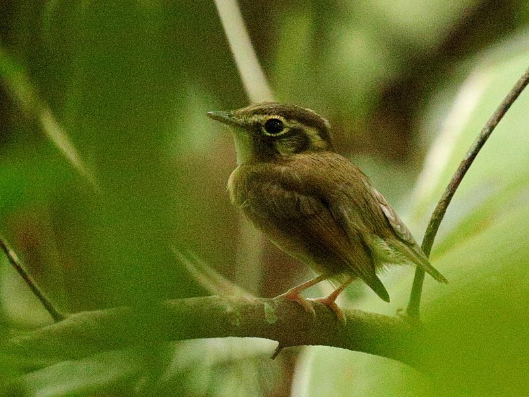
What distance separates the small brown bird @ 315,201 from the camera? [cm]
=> ~31.1 cm.
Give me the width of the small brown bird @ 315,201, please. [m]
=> ~0.034 m.
